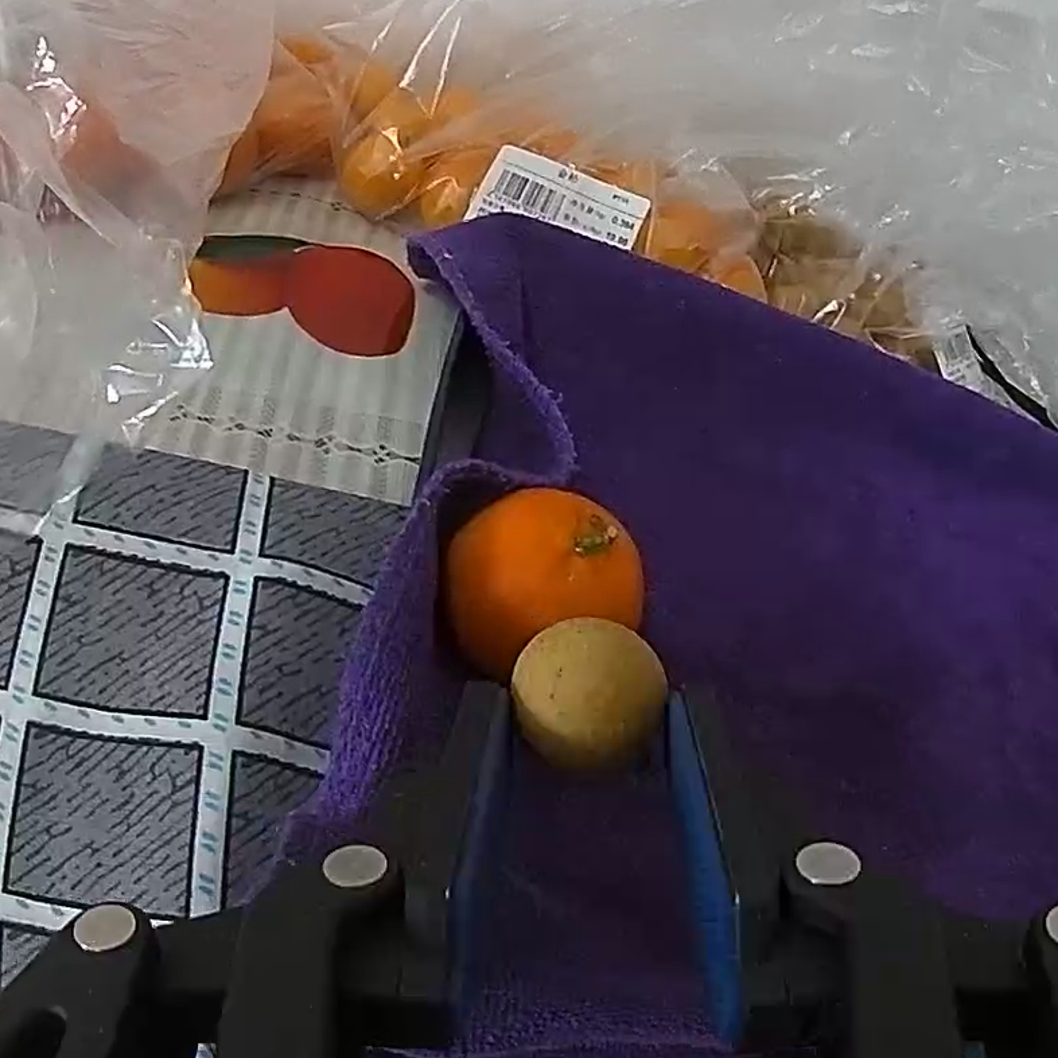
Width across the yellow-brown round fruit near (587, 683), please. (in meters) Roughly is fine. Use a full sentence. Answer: The width across the yellow-brown round fruit near (587, 683) works out to 0.02m.
